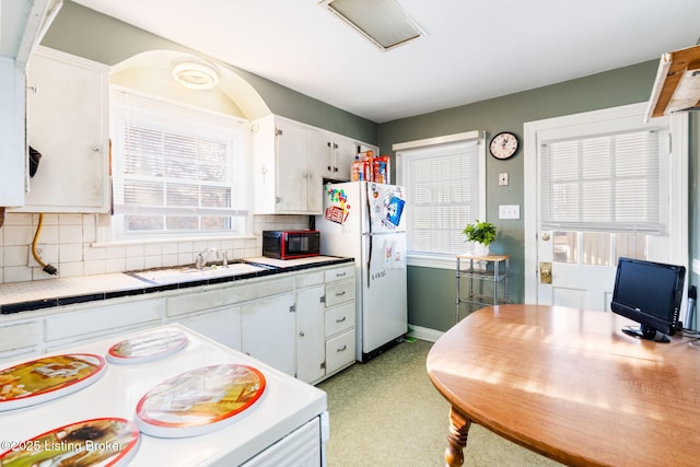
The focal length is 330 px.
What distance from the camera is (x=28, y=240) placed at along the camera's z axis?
72.5 inches

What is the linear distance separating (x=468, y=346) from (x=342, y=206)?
1.94 metres

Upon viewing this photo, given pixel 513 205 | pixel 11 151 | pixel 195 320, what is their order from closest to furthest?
1. pixel 11 151
2. pixel 195 320
3. pixel 513 205

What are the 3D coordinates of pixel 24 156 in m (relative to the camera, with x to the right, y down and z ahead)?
(-0.76, -0.18, 0.78)

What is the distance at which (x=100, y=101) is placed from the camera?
1.88 metres

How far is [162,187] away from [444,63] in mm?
2332

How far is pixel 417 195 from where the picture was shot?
379cm

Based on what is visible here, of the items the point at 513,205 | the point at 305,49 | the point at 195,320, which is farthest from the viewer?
the point at 513,205

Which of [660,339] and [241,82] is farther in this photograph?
[241,82]

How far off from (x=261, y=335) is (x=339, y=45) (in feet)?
6.75

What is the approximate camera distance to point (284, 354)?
94.2 inches

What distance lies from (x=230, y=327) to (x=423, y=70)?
2.40 metres

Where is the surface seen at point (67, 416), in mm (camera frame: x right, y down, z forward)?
(-530, 342, 620)

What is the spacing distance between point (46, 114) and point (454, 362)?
2.29 m

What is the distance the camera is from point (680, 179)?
2361 mm

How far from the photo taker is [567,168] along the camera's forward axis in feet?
9.46

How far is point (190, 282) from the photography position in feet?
6.22

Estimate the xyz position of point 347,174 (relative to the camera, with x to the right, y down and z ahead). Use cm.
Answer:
(-3, -63, 355)

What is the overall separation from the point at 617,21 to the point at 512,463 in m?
2.64

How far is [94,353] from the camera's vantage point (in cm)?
92

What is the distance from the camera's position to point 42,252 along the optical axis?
1878mm

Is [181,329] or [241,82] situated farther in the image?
[241,82]

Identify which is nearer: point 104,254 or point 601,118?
point 104,254
